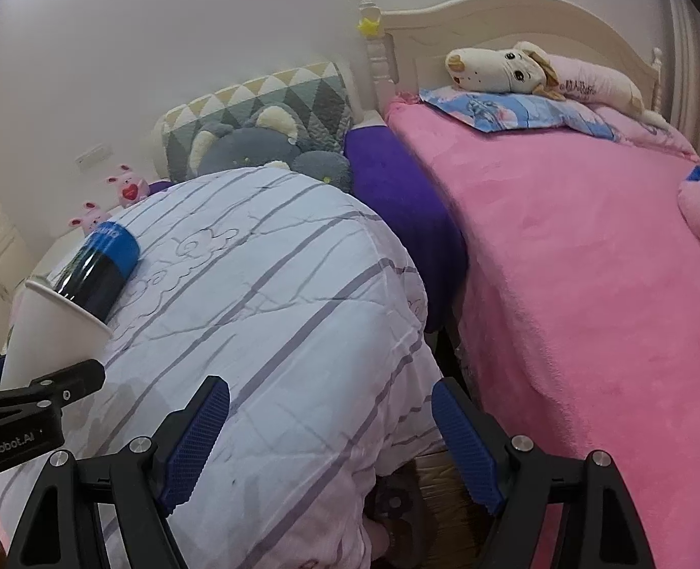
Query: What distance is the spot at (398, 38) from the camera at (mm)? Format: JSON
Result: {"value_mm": 847}
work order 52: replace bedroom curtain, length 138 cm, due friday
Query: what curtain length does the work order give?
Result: 138 cm
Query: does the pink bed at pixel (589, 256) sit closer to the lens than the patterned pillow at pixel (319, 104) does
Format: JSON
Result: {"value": true}
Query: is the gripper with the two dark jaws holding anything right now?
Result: no, there's nothing between its jaws.
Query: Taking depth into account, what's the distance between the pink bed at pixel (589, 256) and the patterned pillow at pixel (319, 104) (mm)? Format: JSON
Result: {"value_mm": 854}
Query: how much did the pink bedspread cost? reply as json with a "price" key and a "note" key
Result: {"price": null, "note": "can't tell the price from a photo"}
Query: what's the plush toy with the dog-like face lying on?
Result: it's lying on the blue patterned pillow at the head of the bed.
